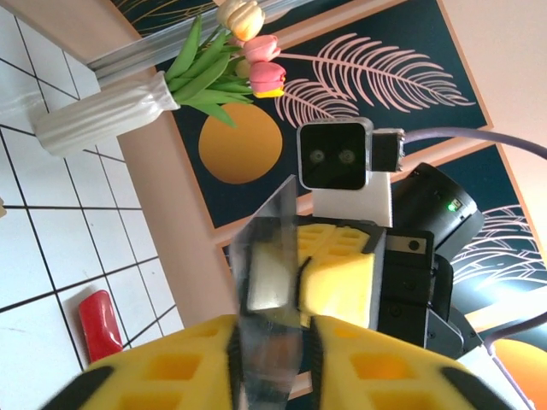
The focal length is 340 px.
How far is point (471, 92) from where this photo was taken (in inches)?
27.55

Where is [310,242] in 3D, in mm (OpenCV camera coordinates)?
(19, 17, 167)

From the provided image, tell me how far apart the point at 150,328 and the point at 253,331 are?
1.699 ft

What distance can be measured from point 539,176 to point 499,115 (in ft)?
0.486

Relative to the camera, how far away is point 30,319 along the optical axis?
32.7 cm

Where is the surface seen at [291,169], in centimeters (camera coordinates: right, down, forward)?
(4.1, -7.9, 71.8)

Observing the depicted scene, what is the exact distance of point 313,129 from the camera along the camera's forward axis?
0.204 m

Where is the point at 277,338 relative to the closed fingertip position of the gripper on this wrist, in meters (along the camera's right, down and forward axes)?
(0.000, 0.007, 0.013)

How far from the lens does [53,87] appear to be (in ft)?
1.694

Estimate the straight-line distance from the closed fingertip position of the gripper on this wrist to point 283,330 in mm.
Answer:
21

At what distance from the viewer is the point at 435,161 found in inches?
27.33

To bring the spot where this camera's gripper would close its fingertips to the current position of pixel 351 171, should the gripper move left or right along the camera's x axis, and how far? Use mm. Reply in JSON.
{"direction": "right", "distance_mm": 46}

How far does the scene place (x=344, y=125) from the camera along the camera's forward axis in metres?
0.197

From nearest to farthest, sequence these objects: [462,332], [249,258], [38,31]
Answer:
1. [249,258]
2. [462,332]
3. [38,31]

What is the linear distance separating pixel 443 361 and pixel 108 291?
0.484m

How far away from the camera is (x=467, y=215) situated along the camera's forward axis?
0.259 metres

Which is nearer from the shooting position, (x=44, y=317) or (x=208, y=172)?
(x=44, y=317)

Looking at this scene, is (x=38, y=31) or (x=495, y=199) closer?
(x=38, y=31)

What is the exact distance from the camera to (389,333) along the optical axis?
0.190 m

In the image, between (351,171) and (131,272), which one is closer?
(351,171)

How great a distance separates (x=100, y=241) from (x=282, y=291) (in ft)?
1.507

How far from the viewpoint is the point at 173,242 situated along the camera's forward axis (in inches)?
28.01

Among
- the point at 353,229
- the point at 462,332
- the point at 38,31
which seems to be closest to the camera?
the point at 353,229

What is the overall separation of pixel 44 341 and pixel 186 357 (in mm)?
353

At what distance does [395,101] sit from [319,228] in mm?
616

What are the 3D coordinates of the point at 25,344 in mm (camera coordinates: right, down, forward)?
(-230, 129, 313)

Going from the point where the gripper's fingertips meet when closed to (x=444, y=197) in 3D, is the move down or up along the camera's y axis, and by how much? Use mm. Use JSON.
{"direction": "up", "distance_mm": 41}
